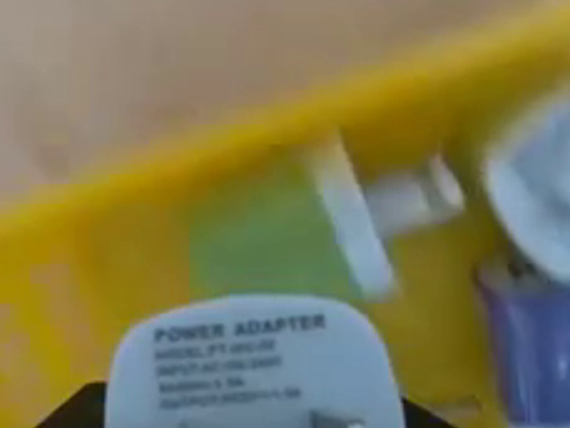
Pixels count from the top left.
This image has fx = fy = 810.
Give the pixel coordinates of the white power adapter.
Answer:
<260, 399>
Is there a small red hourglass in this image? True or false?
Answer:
False.
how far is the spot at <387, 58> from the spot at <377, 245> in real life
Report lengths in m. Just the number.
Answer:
0.056
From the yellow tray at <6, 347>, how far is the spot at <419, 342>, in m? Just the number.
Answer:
0.095
